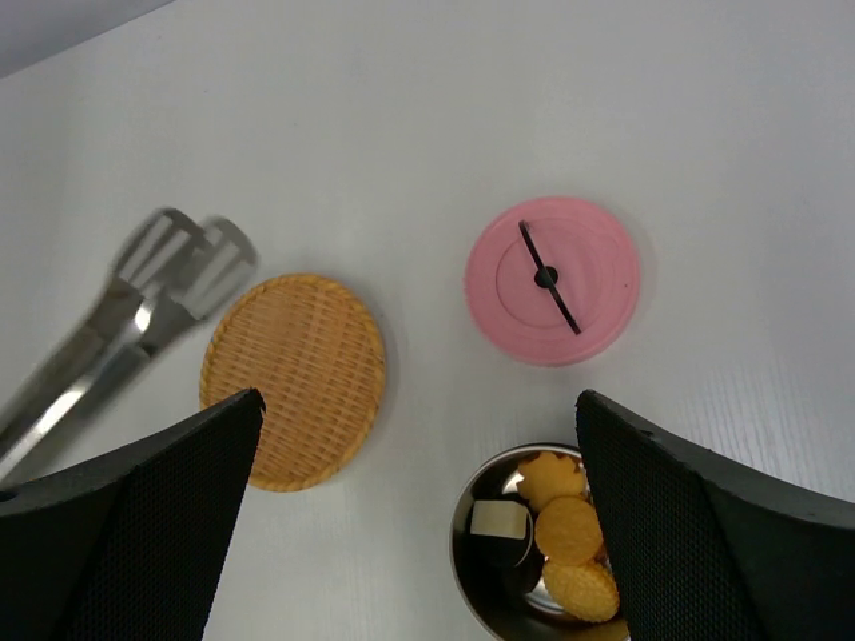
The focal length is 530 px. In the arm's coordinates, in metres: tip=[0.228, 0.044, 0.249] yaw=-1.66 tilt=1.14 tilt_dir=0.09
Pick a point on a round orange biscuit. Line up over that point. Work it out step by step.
Round orange biscuit: at (568, 534)
Spot straight below the gripper: (541, 429)
Gap right in the image: about 0.019 m
Gap up in the image: about -0.065 m
Image right, in the arm's axes = (cos(yaw), sin(yaw)) = (cos(-1.66), sin(-1.66)) = (-0.089, -0.996)
Image up, in the arm's axes = (-sin(yaw), cos(yaw)) = (0.996, -0.089)
Move = gap right * image right + gap up * image up = 0.019 * (-0.089, -0.996) + (-0.065) * (0.996, -0.089) = (-0.066, -0.013) m
New position = tip + move = (0.228, 0.044) + (-0.066, -0.013) = (0.162, 0.031) m
Distance to move = sqrt((-0.066)^2 + (-0.013)^2) = 0.067 m
Lined up before moving (within 0.02 m)? 0.067 >= 0.02, so no
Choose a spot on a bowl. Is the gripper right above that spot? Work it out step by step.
Bowl: at (512, 614)
Spot straight below the gripper: (541, 429)
Gap right in the image: about -0.019 m
Gap up in the image: about -0.115 m
Image right, in the arm's axes = (cos(yaw), sin(yaw)) = (cos(-1.66), sin(-1.66)) = (-0.089, -0.996)
Image up, in the arm's axes = (-sin(yaw), cos(yaw)) = (0.996, -0.089)
Move = gap right * image right + gap up * image up = -0.019 * (-0.089, -0.996) + (-0.115) * (0.996, -0.089) = (-0.113, 0.029) m
New position = tip + move = (0.228, 0.044) + (-0.113, 0.029) = (0.115, 0.073) m
Distance to move = sqrt((-0.113)^2 + 0.029^2) = 0.117 m
Lined up (within 0.02 m)? 0.117 >= 0.02, so no
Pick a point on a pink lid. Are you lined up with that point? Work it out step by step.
Pink lid: at (580, 241)
Spot straight below the gripper: (541, 429)
Gap right in the image: about 0.036 m
Gap up in the image: about 0.130 m
Image right, in the arm's axes = (cos(yaw), sin(yaw)) = (cos(-1.66), sin(-1.66)) = (-0.089, -0.996)
Image up, in the arm's axes = (-sin(yaw), cos(yaw)) = (0.996, -0.089)
Move = gap right * image right + gap up * image up = 0.036 * (-0.089, -0.996) + 0.130 * (0.996, -0.089) = (0.126, -0.047) m
New position = tip + move = (0.228, 0.044) + (0.126, -0.047) = (0.354, -0.003) m
Distance to move = sqrt(0.126^2 + (-0.047)^2) = 0.134 m
Lined up (within 0.02 m)? 0.134 >= 0.02, so no
